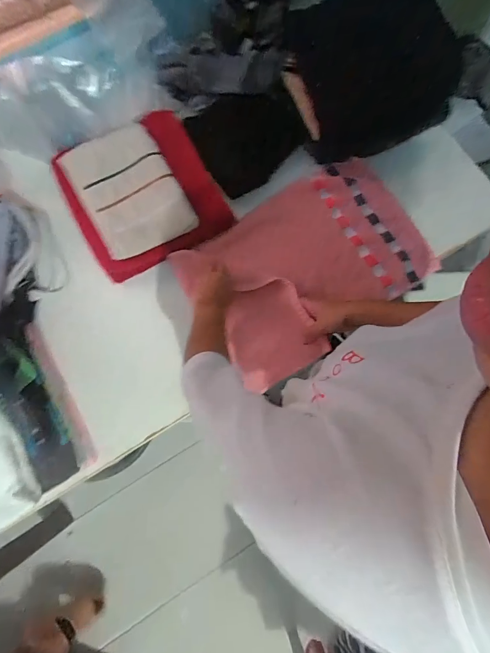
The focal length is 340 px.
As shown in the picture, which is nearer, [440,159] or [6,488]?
[6,488]

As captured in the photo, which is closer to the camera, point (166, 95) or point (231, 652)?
point (166, 95)

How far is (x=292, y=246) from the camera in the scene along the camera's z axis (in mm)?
660

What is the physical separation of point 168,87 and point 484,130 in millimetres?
958

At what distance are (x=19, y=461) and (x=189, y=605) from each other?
43.37 inches

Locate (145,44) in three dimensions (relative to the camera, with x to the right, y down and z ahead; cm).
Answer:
(-20.6, -58.6, 70.7)

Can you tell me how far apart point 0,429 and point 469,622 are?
48.4 centimetres

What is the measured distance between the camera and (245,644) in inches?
44.70

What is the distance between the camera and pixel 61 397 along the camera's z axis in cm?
58.5

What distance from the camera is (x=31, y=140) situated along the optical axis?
678 mm

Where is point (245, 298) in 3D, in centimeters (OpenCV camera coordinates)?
(0.1, -5.1, 62.7)

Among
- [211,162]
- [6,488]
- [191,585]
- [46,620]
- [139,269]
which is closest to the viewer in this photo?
[6,488]

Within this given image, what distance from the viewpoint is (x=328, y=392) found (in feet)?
0.829

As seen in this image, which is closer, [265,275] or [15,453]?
[15,453]

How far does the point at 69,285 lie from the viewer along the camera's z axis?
2.158ft

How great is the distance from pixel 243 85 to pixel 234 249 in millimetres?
335

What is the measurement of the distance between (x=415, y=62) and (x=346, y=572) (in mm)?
1391

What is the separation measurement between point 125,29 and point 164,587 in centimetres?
159.6

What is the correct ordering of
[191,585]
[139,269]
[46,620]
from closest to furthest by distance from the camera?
[139,269] → [46,620] → [191,585]

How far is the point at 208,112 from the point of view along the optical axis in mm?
714

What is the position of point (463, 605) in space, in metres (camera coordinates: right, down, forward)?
(0.083, 0.106, 0.129)

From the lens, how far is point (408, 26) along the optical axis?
0.925 meters

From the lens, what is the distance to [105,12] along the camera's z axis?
67.0 centimetres
